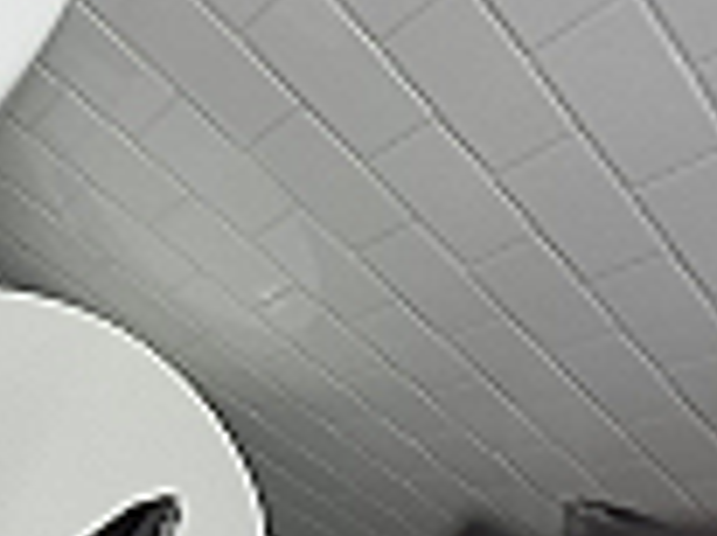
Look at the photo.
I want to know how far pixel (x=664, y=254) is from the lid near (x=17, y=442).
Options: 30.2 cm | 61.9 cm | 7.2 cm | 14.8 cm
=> 61.9 cm
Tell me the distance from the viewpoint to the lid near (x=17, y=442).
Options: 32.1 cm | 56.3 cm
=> 56.3 cm
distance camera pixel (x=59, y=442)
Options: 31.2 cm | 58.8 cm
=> 58.8 cm
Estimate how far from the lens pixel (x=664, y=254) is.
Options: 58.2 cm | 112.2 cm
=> 58.2 cm
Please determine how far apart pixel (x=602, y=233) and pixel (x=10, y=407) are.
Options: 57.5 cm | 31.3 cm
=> 57.5 cm
